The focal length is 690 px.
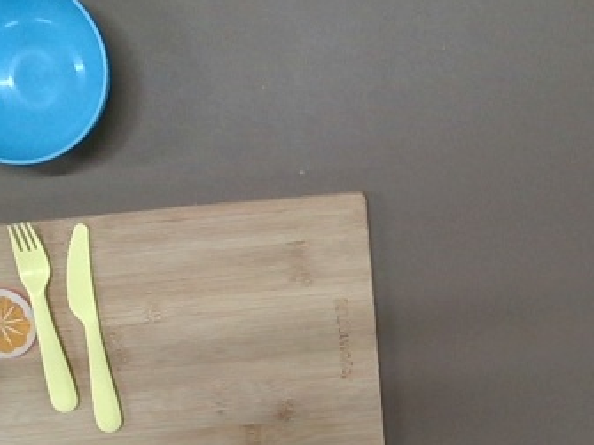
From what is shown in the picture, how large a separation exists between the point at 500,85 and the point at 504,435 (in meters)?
0.292

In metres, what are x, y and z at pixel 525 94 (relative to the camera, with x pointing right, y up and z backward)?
(0.182, 0.101, -0.552)

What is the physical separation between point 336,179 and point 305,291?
93 mm

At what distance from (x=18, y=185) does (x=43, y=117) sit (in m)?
0.061

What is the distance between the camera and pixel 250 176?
562 millimetres

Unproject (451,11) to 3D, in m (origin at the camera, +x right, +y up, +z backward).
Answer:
(0.121, 0.164, -0.549)

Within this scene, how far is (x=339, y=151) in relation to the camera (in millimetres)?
559

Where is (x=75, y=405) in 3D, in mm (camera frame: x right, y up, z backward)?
(-184, -152, -562)

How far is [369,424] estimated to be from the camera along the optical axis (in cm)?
56.1

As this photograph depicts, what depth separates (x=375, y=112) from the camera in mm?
556

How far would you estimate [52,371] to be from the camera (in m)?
0.558

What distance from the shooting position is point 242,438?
22.27 inches

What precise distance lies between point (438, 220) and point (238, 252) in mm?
165

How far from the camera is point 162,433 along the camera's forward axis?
22.33 inches

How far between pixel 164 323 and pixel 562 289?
33.1 centimetres

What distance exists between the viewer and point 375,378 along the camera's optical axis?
0.558m

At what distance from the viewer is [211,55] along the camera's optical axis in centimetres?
55.6

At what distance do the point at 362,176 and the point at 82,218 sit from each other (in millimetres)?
227
